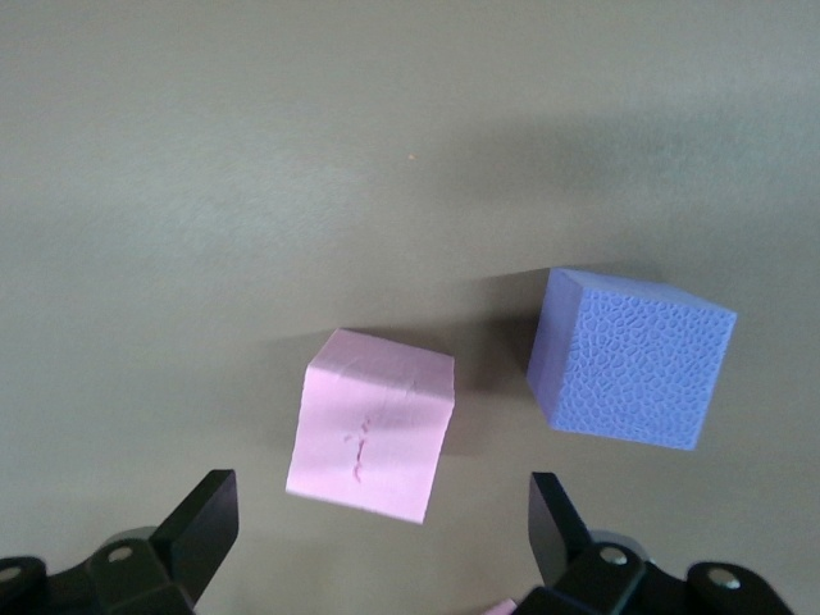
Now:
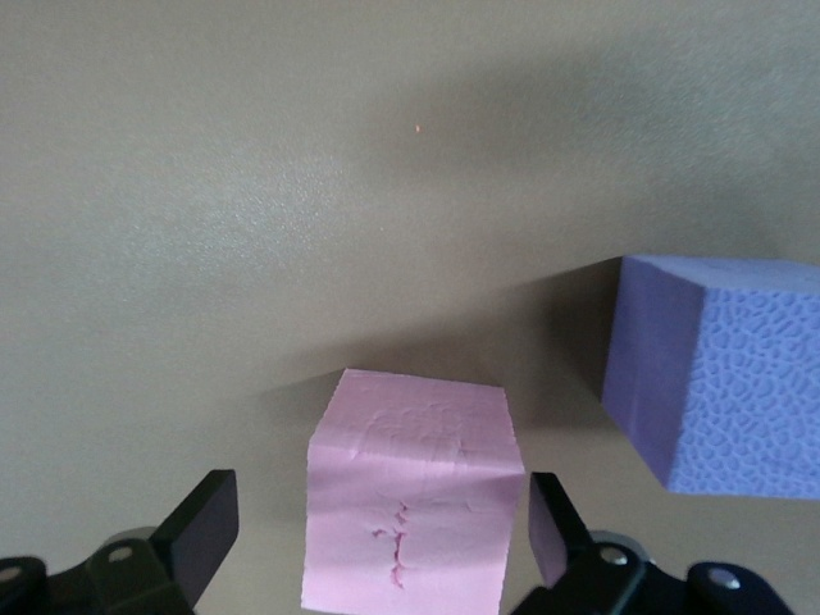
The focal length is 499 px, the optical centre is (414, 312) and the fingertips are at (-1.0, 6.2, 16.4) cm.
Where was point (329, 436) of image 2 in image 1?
[322, 364]
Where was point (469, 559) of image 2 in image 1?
[410, 463]
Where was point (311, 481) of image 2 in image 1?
[305, 393]
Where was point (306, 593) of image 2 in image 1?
[291, 479]
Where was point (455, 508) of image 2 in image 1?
[404, 424]
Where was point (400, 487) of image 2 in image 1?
[367, 404]
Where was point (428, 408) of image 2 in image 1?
[395, 360]
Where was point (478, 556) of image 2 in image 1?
[416, 462]
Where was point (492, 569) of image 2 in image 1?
[425, 473]
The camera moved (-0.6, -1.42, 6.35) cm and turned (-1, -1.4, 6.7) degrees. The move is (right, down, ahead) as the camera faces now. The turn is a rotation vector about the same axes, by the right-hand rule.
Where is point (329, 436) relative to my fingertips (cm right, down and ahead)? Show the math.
Same point in image 1: (322, 364)
Lens distortion: small
With the camera's turn undone = (322, 364) rotated by (1, 1.4, -6.7) degrees = (341, 365)
Parallax in y = 365 - 436 = -71 px
Pixels from centre = 365 - 312 = 53 px
Depth = (focal length · move down - pixels from centre · move ahead) / parallax = (499 · (-1.42) - 53 · 6.35) / (-71) = (-708.58 - 336.55) / (-71) = -1045.13 / (-71) = 14.7 cm
Right of the camera = (x - centre x) · depth / focal length = (329 - 414) · 14.7 / 499 = -2.5 cm
Down from the camera = (y - centre y) · depth / focal length = (436 - 312) · 14.7 / 499 = 3.7 cm
From the fingertips = (right, down, depth) - fingertips = (-2.5, 3.7, 14.7) - (-1.0, 6.2, 16.4) = (-1.5, -2.5, -1.7) cm
If I closed now, would that point be between the fingertips? no
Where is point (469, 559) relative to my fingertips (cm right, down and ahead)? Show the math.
Same point in image 1: (410, 463)
Lens distortion: small
With the camera's turn undone = (410, 463) rotated by (1, 1.4, -6.7) degrees = (439, 452)
Parallax in y = 452 - 559 = -107 px
Pixels from centre = 452 - 312 = 140 px
Depth = (focal length · move down - pixels from centre · move ahead) / parallax = (499 · (-1.42) - 140 · 6.35) / (-107) = (-708.58 - 889) / (-107) = -1597.58 / (-107) = 14.9 cm
Right of the camera = (x - centre x) · depth / focal length = (469 - 414) · 14.9 / 499 = 1.6 cm
Down from the camera = (y - centre y) · depth / focal length = (559 - 312) · 14.9 / 499 = 7.4 cm
From the fingertips = (right, down, depth) - fingertips = (1.6, 7.4, 14.9) - (-1.0, 6.2, 16.4) = (2.6, 1.2, -1.5) cm
If I closed now, would that point be between the fingertips? maybe
